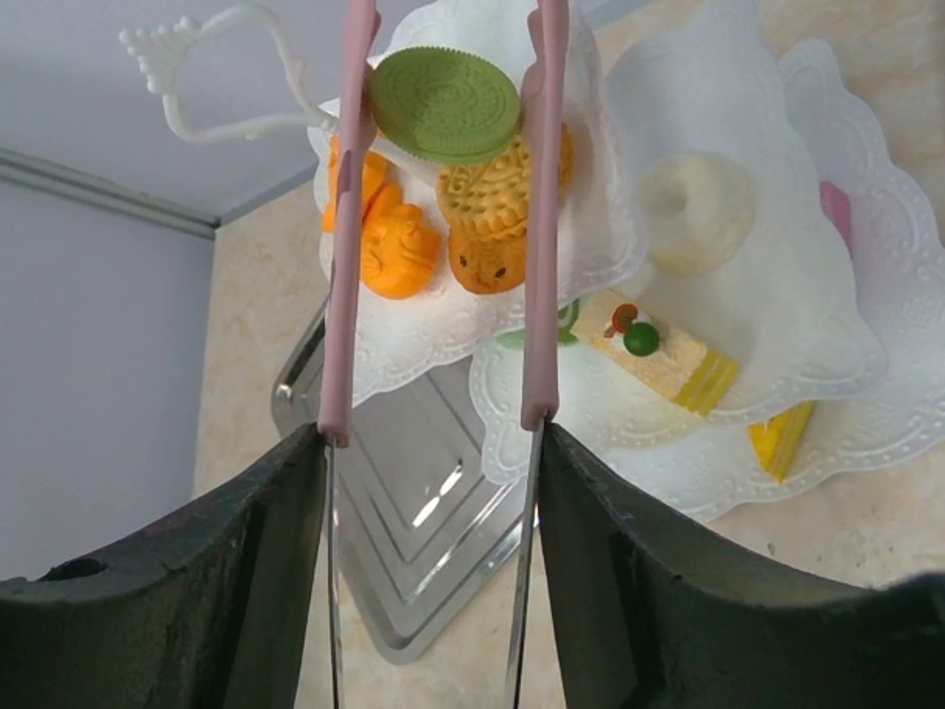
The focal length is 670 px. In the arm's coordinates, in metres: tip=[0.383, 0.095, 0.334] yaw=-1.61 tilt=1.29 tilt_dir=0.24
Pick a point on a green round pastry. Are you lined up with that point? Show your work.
Green round pastry: pixel (442, 95)
Spot straight below the gripper: (841, 504)
Offset right in the picture ≈ 0.012 m, after correcting for the viewing angle (in raw pixels, the point is left of the landing spot)
Offset up in the picture ≈ 0.077 m
Picture right, in the arm's axes = (cos(yaw), sin(yaw)) = (cos(-1.61), sin(-1.61)) = (-0.039, -0.999)
Picture up, in the arm's axes = (-sin(yaw), cos(yaw)) = (0.999, -0.039)
Move = offset right × picture right + offset up × picture up = 0.012 × (-0.039, -0.999) + 0.077 × (0.999, -0.039) = (0.076, -0.015) m
New position = tip + move = (0.383, 0.095) + (0.076, -0.015) = (0.459, 0.080) m
Distance to move = √(0.076² + (-0.015)²) = 0.077 m
Lined up (within 0.02 m)? 0.077 ≥ 0.02, so no
